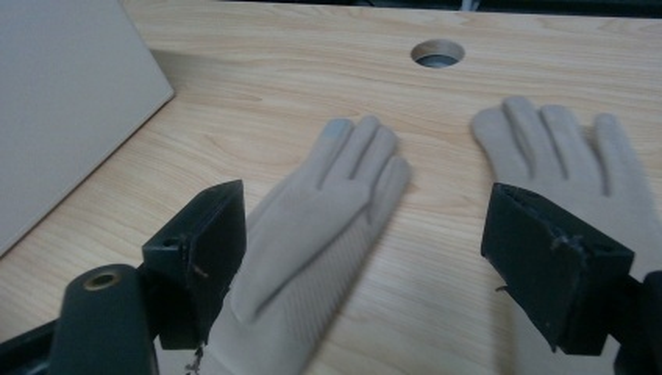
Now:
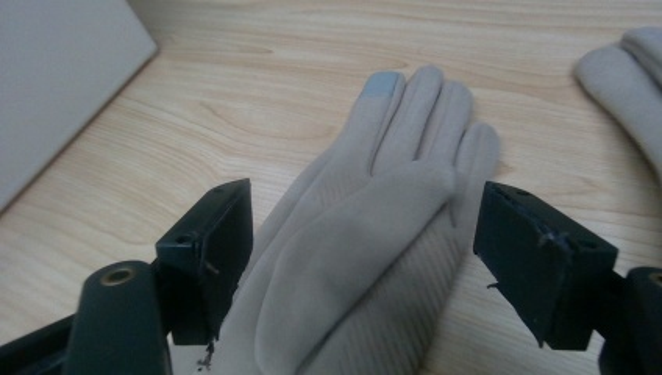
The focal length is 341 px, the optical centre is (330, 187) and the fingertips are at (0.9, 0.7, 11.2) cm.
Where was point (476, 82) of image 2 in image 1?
[405, 128]
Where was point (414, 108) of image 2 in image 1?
[354, 145]
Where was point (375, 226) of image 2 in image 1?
[316, 221]
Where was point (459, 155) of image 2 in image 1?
[380, 178]
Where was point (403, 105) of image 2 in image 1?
[349, 143]
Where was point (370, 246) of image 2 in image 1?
[311, 234]
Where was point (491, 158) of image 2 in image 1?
[401, 181]
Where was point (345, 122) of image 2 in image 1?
[309, 154]
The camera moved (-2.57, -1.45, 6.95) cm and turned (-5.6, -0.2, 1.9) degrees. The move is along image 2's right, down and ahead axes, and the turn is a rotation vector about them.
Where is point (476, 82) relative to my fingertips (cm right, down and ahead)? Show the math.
In image 1: (405, 128)
Lens distortion: small
With the camera's turn undone = (405, 128) rotated by (5.6, 0.2, -1.9) degrees = (405, 90)
Shift in x = 405 − 476 = -71 px
Pixels from centre = 405 − 330 = 75 px
Depth = (focal length × move right − pixels from centre × move ahead) / shift = (341 × (-2.57) − 75 × 6.95) / (-71) = (-876.37 − 521.25) / (-71) = -1397.62 / (-71) = 19.7 cm
Right of the camera = (x − centre x) × depth / focal length = (476 − 330) × 19.7 / 341 = 8.4 cm
Down from the camera = (y − centre y) × depth / focal length = (82 − 187) × 19.7 / 341 = -6.1 cm
From the fingertips = (right, down, depth) − fingertips = (8.4, -6.1, 19.7) − (0.9, 0.7, 11.2) = (7.5, -6.8, 8.5) cm
Would the fingertips close on that exact spot? no
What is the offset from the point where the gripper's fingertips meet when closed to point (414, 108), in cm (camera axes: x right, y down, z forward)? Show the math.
In image 1: (354, 145)
Lens distortion: small
With the camera's turn undone = (354, 145) rotated by (5.6, 0.2, -1.9) degrees = (354, 110)
Shift in x = 354 − 414 = -60 px
Pixels from centre = 354 − 330 = 24 px
Depth = (focal length × move right − pixels from centre × move ahead) / shift = (341 × (-2.57) − 24 × 6.95) / (-60) = (-876.37 − 166.8) / (-60) = -1043.17 / (-60) = 17.4 cm
Right of the camera = (x − centre x) × depth / focal length = (414 − 330) × 17.4 / 341 = 4.3 cm
Down from the camera = (y − centre y) × depth / focal length = (108 − 187) × 17.4 / 341 = -4.0 cm
From the fingertips = (right, down, depth) − fingertips = (4.3, -4.0, 17.4) − (0.9, 0.7, 11.2) = (3.4, -4.7, 6.2) cm
Would the fingertips close on that exact spot? no
